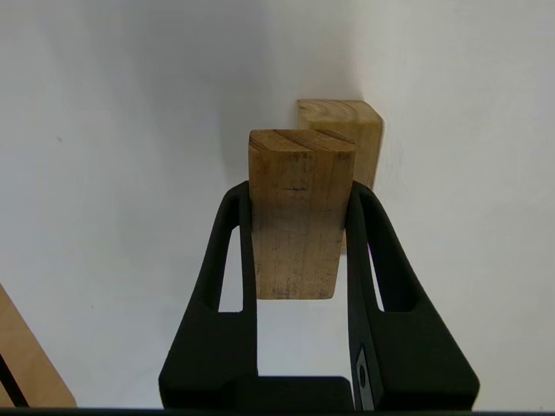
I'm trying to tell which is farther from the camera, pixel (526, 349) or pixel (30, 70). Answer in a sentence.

Of pixel (526, 349) and pixel (30, 70), the more remote from the camera is pixel (526, 349).

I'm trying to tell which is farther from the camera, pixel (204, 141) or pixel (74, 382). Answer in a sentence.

Of pixel (204, 141) and pixel (74, 382), the more remote from the camera is pixel (74, 382).

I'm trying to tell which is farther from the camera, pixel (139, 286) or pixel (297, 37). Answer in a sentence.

Of pixel (139, 286) and pixel (297, 37), the more remote from the camera is pixel (139, 286).

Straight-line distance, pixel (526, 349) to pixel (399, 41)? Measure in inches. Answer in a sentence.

The distance from pixel (526, 349) to pixel (399, 41) is 8.6 in.

